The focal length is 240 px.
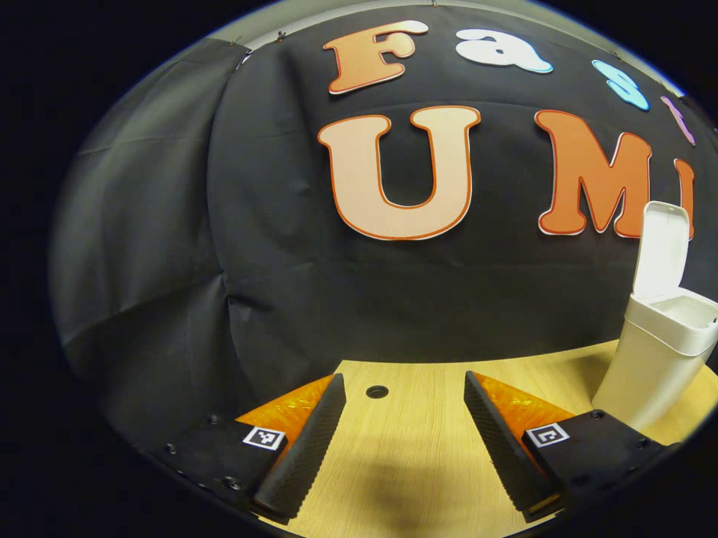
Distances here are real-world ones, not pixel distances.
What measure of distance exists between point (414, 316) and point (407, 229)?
0.233 m

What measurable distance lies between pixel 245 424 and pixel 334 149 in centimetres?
49.5

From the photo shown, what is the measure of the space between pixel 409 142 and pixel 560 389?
0.729m

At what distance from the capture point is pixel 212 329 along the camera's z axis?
0.429m

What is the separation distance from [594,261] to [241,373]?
879 millimetres

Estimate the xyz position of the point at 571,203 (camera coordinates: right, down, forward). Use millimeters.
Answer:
(405, -155, 315)

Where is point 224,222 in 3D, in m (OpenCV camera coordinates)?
(-0.277, -0.106, 0.425)

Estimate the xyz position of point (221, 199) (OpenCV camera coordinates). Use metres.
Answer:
(-0.284, -0.155, 0.410)

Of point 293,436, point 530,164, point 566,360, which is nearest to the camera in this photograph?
point 293,436

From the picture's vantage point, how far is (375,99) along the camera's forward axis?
366 mm

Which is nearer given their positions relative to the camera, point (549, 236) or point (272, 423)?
point (272, 423)

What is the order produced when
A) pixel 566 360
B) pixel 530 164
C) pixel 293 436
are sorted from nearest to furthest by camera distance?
pixel 293 436 < pixel 530 164 < pixel 566 360

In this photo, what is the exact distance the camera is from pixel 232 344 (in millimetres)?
471

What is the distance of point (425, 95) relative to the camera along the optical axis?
1.096 feet

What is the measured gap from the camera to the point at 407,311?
536mm

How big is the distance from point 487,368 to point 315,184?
67.3 cm

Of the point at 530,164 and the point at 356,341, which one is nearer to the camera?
the point at 530,164

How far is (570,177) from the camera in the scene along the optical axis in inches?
11.54

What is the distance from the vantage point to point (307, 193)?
1.605 feet

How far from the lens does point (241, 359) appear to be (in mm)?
486

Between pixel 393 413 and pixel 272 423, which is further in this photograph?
pixel 393 413

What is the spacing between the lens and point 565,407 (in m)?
0.298

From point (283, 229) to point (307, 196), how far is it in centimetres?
9.6
